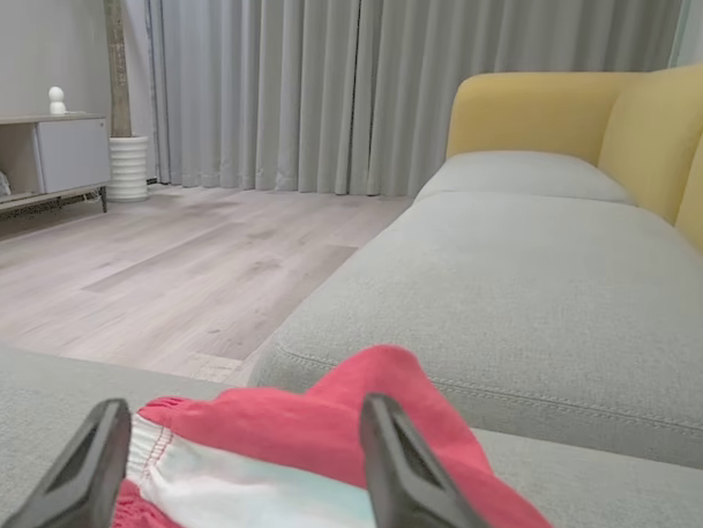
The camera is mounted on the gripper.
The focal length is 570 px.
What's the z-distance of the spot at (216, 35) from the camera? approx. 3.75m
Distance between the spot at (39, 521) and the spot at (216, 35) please approx. 4.04m
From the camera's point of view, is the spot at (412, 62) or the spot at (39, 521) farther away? the spot at (412, 62)
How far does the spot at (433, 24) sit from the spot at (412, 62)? approx. 0.21m
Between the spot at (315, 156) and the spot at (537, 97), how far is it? approx. 1.46m
